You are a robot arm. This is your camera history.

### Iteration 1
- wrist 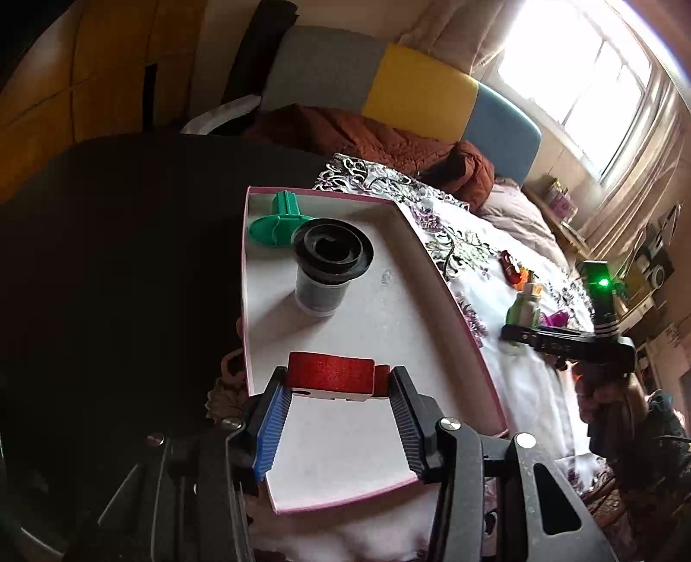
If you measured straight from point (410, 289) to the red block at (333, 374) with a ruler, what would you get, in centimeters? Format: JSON {"result_cm": 19.1}
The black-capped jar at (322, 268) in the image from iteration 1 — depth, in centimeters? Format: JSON {"result_cm": 17.2}
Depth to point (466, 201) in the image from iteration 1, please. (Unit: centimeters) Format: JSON {"result_cm": 64.8}

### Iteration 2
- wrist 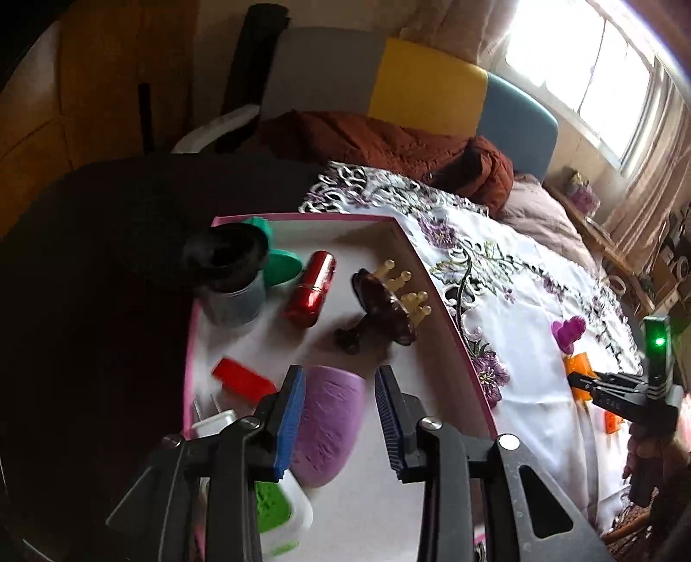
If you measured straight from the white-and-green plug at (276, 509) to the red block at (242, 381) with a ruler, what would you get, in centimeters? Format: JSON {"result_cm": 7.4}
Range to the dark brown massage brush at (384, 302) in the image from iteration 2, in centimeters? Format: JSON {"result_cm": 16.5}
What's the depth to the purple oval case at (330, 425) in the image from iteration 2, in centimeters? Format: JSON {"result_cm": 12.1}
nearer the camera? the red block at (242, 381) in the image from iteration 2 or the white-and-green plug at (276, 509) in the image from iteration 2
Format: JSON {"result": "white-and-green plug"}
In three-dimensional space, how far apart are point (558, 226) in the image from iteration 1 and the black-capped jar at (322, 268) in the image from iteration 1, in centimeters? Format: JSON {"result_cm": 122.5}
